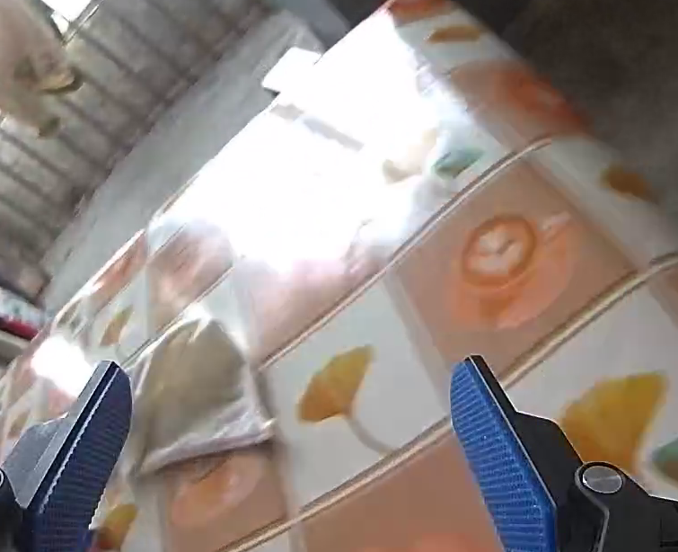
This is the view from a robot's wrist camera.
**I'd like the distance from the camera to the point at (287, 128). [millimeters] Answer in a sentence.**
The camera's distance to the point at (287, 128) comes out to 442 mm.

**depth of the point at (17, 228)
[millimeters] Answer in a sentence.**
The camera sees the point at (17, 228) at a depth of 2463 mm.

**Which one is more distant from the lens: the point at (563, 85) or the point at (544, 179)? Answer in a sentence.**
Of the point at (563, 85) and the point at (544, 179), the one farther from the camera is the point at (563, 85).

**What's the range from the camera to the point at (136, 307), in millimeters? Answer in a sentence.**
The point at (136, 307) lies at roughly 460 mm from the camera.

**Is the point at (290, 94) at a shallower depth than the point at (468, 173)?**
No

